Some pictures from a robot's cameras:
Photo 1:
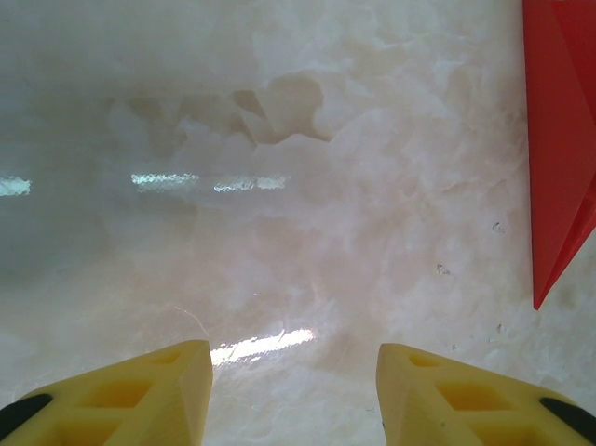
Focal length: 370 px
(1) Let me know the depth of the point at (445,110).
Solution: 7.5 inches
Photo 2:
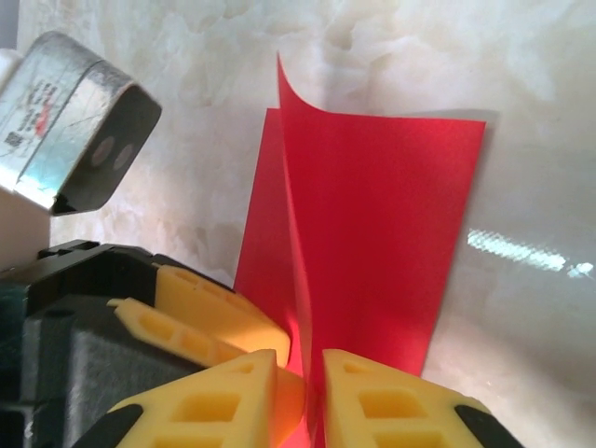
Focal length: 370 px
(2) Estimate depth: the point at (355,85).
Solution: 5.2 inches
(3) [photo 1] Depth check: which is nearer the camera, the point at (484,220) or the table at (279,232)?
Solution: The table at (279,232)
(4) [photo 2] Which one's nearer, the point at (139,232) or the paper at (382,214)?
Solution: The paper at (382,214)
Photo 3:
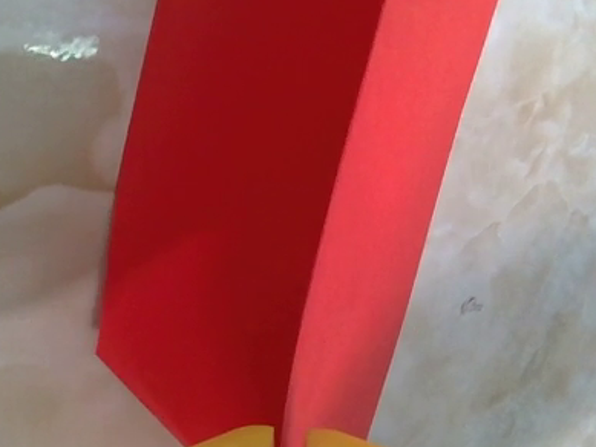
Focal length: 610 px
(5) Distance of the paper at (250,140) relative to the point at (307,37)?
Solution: 0.8 inches
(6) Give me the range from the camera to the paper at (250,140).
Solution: 4.2 inches
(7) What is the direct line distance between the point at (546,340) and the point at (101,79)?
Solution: 9.0 inches
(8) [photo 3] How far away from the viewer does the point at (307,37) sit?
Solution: 4.1 inches
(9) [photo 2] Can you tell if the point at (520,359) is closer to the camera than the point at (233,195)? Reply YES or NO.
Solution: YES
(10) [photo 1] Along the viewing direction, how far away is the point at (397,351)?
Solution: 3.3 inches
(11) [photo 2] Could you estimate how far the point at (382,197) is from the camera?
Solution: 4.7 inches
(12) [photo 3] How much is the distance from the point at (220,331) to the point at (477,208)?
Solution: 4.3 inches
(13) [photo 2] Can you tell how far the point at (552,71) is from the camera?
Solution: 3.7 inches
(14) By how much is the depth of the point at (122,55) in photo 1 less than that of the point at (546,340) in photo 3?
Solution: 5.8 inches
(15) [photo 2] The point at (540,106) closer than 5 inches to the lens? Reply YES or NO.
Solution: YES
